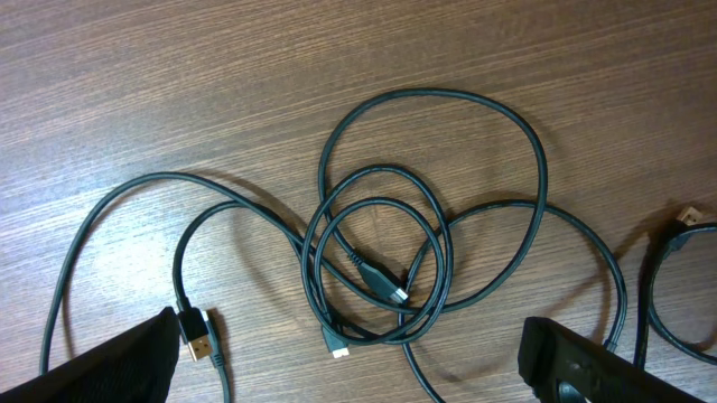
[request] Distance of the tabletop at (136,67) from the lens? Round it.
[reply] About 0.29 metres.
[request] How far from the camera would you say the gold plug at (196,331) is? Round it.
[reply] 0.27 metres.
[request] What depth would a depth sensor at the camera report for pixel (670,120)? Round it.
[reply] It's about 0.26 metres away.
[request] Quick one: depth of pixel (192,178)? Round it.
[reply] The depth is 0.28 metres.
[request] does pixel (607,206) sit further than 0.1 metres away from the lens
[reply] yep
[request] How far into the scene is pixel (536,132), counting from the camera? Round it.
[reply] Estimated at 0.27 metres.
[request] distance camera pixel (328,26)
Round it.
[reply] It's about 0.28 metres away.
